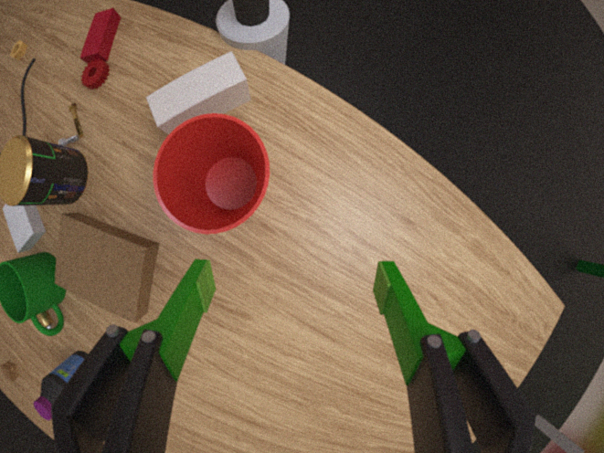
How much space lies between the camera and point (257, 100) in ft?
0.944

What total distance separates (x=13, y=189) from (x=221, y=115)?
0.770ft

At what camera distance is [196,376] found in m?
0.305

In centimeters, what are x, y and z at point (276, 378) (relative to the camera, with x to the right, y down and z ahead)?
(-3.3, 19.6, 31.5)

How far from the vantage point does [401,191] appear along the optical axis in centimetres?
31.2

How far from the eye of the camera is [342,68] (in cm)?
106.5

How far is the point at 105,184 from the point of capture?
0.277m

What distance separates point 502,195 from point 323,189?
1375 mm

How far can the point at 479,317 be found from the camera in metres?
0.339

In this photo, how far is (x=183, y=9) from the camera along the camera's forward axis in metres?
0.965

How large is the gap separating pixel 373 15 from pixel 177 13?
38.16 inches

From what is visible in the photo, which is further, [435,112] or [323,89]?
[435,112]

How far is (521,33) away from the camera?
114.2cm

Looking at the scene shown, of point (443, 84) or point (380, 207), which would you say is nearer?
point (380, 207)

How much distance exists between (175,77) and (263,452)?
0.547m

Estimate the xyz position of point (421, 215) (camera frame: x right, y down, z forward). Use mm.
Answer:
(148, -14, 316)

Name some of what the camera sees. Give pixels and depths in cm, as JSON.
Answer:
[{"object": "gear", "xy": [99, 77], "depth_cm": 24.9}, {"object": "block", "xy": [200, 93], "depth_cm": 22.7}, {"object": "can", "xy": [40, 173], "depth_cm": 18.3}, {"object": "box", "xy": [105, 265], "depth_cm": 24.9}, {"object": "bolt", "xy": [68, 141], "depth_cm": 25.6}, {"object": "mug", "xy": [35, 287], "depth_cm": 21.5}]
